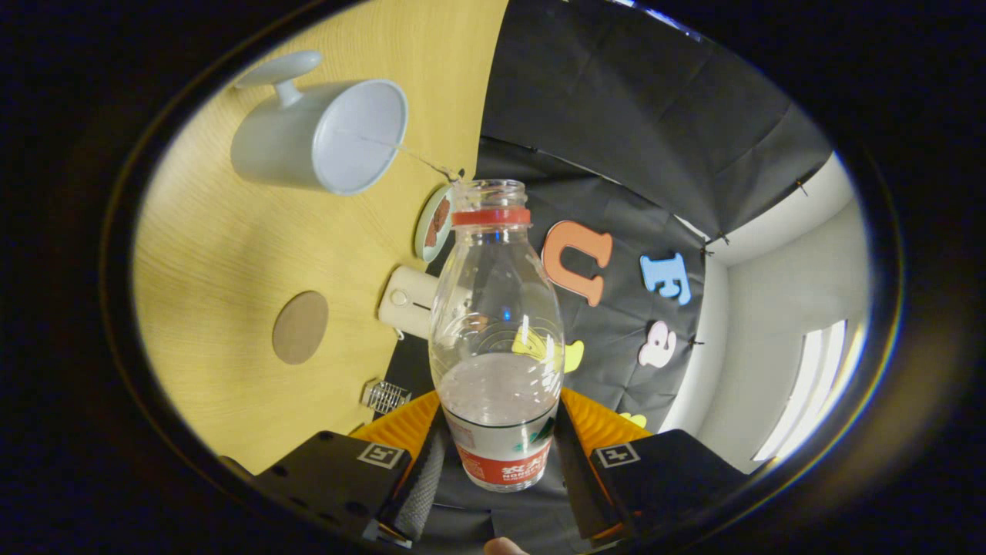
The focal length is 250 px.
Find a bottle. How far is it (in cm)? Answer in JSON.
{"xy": [495, 339], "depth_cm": 8.8}
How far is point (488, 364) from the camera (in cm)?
8.8
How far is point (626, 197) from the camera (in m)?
1.086
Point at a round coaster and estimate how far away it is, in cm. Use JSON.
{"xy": [300, 326], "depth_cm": 22.8}
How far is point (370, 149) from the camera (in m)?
0.101
